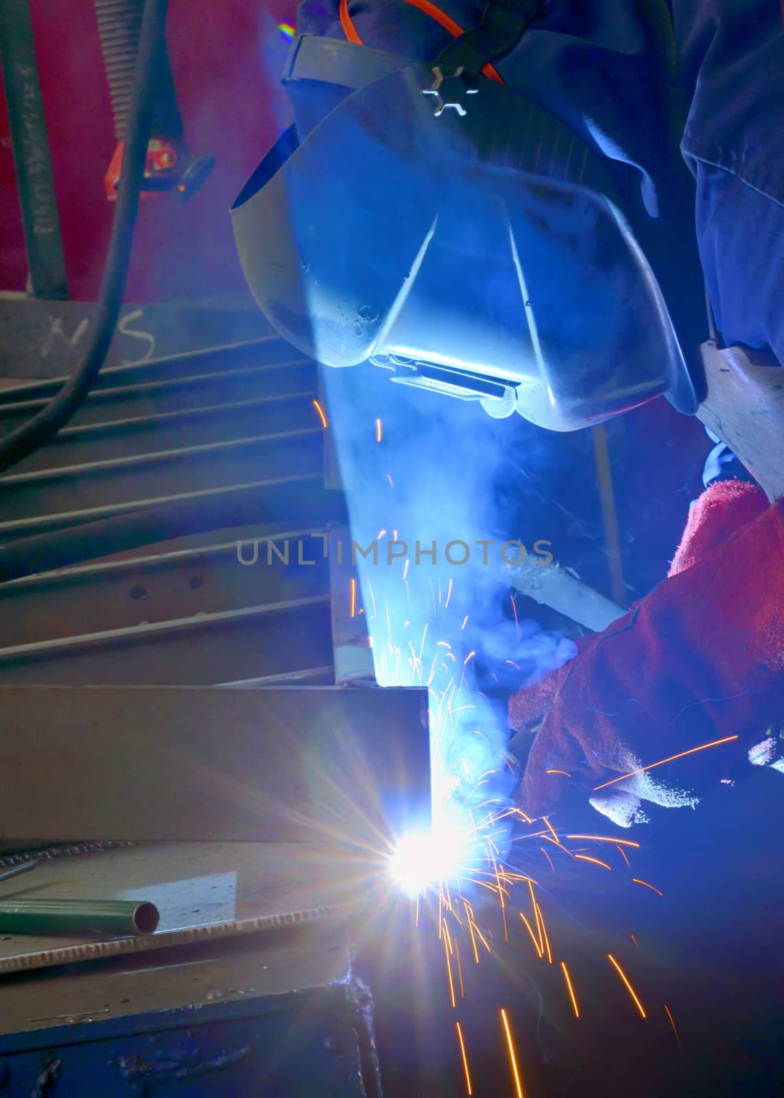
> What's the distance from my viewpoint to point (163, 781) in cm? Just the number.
64.0
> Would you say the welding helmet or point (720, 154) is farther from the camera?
welding helmet
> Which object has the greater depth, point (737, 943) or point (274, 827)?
point (737, 943)
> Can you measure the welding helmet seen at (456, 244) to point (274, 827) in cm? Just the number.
38.0
